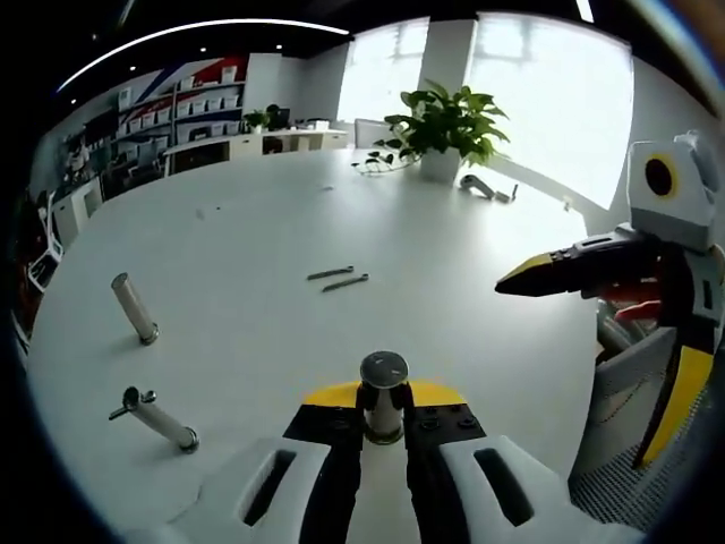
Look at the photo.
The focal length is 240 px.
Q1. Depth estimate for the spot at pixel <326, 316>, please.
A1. Approximately 0.206 m.

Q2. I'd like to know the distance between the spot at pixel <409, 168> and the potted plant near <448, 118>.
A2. Approximately 0.278 m.

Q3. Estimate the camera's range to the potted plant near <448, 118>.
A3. Approximately 0.613 m.

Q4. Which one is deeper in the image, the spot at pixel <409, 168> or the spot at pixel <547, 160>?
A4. The spot at pixel <547, 160>.

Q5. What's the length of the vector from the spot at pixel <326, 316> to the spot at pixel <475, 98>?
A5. Approximately 0.756 m.

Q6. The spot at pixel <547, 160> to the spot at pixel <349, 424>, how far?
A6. Approximately 2.467 m.

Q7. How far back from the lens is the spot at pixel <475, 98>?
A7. Approximately 0.540 m.

